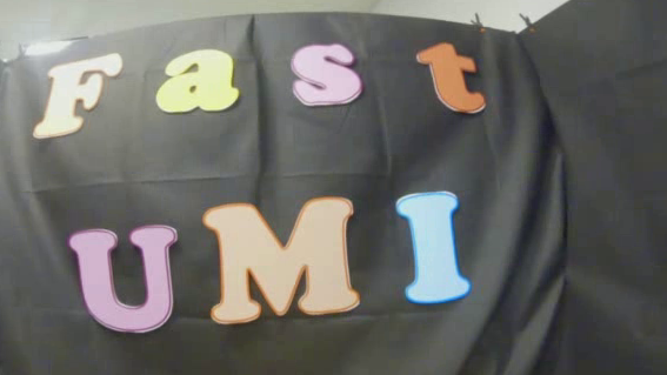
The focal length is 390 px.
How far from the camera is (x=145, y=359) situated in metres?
0.762

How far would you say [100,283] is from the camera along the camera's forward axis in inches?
31.79

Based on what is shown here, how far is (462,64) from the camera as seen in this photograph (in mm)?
1154

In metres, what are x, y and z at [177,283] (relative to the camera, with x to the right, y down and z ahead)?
(-0.370, 0.260, 0.834)

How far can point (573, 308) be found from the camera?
86.0 cm

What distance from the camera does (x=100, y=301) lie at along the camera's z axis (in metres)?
0.792

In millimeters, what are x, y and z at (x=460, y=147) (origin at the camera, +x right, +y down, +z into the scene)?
(359, -138, 1043)

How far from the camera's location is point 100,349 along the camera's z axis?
2.465 ft

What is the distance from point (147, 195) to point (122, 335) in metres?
0.418

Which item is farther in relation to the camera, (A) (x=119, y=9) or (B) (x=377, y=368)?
(A) (x=119, y=9)

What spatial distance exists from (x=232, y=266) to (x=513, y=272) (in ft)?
2.388

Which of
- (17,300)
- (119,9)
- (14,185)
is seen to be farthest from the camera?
(119,9)

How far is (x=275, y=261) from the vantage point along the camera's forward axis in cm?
88.1

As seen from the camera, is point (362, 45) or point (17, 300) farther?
point (362, 45)

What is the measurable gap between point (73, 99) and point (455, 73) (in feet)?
3.878

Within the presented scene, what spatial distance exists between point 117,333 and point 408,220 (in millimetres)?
803

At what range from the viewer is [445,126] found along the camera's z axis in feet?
3.479

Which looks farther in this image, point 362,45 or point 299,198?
point 362,45

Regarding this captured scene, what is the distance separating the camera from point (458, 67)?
3.758ft

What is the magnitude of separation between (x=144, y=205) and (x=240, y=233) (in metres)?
0.266

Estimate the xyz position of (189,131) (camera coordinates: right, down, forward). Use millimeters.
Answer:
(-371, -183, 969)

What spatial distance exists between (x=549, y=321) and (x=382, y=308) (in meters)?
0.489

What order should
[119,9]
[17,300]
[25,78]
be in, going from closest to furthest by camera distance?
[17,300], [25,78], [119,9]
